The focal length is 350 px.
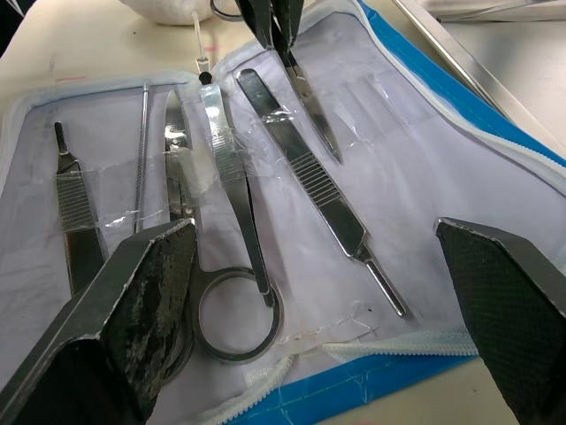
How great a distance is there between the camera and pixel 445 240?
8.7 centimetres

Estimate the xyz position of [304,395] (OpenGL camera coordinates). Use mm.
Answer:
(5, -44, -81)

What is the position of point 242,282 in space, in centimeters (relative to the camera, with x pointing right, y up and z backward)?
(-1.2, -2.1, -10.1)

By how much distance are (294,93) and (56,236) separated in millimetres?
101

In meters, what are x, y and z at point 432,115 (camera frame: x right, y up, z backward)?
(0.053, 0.033, -0.124)

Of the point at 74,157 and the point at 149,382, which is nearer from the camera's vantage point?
the point at 149,382

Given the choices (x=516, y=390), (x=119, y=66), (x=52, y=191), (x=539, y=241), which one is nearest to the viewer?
(x=516, y=390)

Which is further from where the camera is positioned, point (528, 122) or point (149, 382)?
point (528, 122)

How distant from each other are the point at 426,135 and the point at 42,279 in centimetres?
12.9

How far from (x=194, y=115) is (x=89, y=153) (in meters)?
0.04

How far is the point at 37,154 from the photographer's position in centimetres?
13.1

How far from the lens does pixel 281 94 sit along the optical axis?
0.14m

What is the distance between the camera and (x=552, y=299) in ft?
0.19

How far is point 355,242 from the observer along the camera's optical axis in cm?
10.3

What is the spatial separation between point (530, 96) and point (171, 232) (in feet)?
0.48

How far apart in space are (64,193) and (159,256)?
67 mm

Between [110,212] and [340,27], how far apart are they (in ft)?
0.44

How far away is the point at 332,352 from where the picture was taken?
0.09 meters

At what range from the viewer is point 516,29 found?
186mm

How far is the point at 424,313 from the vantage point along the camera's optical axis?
9.1cm

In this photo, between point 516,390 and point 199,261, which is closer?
point 516,390

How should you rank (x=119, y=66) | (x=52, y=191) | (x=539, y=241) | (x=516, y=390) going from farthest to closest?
(x=119, y=66) > (x=52, y=191) > (x=539, y=241) > (x=516, y=390)

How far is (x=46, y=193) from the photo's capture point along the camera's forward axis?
11.9 centimetres
